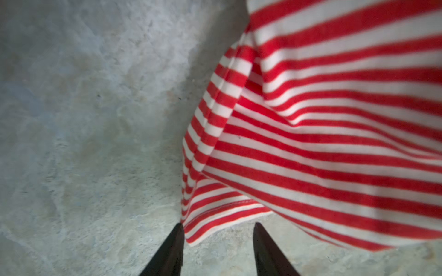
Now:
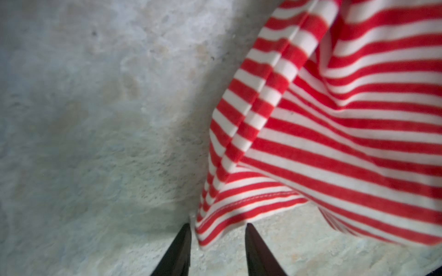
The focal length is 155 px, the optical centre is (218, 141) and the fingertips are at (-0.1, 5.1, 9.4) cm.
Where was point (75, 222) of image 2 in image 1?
[100, 221]
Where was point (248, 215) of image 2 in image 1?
[228, 218]
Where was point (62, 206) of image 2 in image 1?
[91, 209]
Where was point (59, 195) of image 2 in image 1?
[88, 201]
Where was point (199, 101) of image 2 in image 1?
[174, 130]
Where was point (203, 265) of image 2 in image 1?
[199, 260]
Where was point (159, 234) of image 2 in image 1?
[159, 231]
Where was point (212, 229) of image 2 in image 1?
[195, 230]
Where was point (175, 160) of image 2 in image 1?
[163, 175]
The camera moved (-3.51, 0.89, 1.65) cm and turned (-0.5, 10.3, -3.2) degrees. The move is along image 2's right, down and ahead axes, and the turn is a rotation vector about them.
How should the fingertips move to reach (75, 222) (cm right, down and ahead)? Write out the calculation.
Same point in image 1: (100, 221)
Lens distortion: small
With the camera's turn undone = (100, 221) rotated by (0.5, -10.3, 3.2) degrees = (44, 225)
Shift in x = 44 - 75 = -31 px
Pixels from centre = 44 - 218 = -174 px
Depth = (focal length × move right - pixels from centre × move ahead) / shift = (155 × (-3.51) - (-174) × 1.65) / (-31) = (-544.05 - (-287.1)) / (-31) = -256.95 / (-31) = 8.3 cm
Right of the camera ≈ -7.6 cm
Down from the camera ≈ 4.1 cm
Offset = (right, down, depth) - fingertips = (-7.6, 4.1, 8.3) - (-0.1, 5.1, 9.4) = (-7.5, -1.0, -1.1) cm
Would the fingertips close on that exact spot? no
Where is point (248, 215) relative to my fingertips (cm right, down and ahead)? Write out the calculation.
Same point in image 1: (228, 218)
Lens distortion: small
With the camera's turn undone = (228, 218) rotated by (0.5, -10.3, 3.2) degrees = (196, 217)
Shift in x = 196 - 248 = -52 px
Pixels from centre = 196 - 218 = -22 px
Depth = (focal length × move right - pixels from centre × move ahead) / shift = (155 × (-3.51) - (-22) × 1.65) / (-52) = (-544.05 - (-36.3)) / (-52) = -507.75 / (-52) = 9.8 cm
Right of the camera ≈ 1.9 cm
Down from the camera ≈ 4.3 cm
Offset = (right, down, depth) - fingertips = (1.9, 4.3, 9.8) - (-0.1, 5.1, 9.4) = (2.0, -0.8, 0.4) cm
Would the fingertips close on that exact spot? maybe
